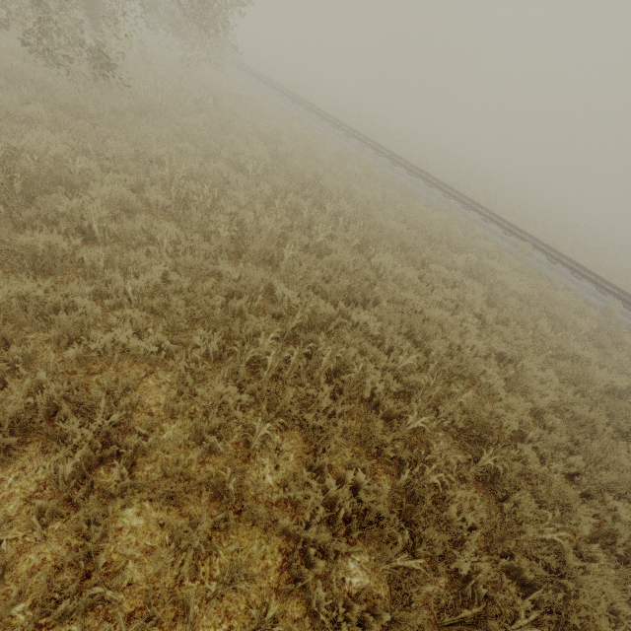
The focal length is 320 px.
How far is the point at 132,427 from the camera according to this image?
3.34 metres

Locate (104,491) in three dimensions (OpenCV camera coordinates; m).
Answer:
(-1.88, 1.56, 2.80)

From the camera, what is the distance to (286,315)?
4688mm

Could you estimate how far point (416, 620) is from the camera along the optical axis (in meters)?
2.66

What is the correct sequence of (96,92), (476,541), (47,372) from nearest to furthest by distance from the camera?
(47,372), (476,541), (96,92)

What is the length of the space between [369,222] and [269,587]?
882 cm

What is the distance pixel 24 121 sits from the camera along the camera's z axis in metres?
6.96

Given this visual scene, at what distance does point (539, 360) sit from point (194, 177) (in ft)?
30.1

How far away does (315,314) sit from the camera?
539 centimetres

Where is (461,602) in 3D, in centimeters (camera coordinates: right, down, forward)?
(150, 295, 324)

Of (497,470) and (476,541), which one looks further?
(497,470)

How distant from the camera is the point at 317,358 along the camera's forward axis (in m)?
4.64

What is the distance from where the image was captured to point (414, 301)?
6.76 meters

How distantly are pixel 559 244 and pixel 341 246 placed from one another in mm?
18860

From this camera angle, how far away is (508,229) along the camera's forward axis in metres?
14.4

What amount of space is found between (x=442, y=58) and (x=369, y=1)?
2998cm

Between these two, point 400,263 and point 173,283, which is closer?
point 173,283

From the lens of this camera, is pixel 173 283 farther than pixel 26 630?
Yes

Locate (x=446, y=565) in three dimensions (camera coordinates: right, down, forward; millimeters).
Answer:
(1413, 2703, 3412)

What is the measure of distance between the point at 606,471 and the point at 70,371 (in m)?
8.06

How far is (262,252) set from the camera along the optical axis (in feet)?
19.5

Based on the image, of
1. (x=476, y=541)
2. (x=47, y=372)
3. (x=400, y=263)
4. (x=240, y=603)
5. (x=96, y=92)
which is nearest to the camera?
(x=240, y=603)

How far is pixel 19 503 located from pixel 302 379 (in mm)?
2939
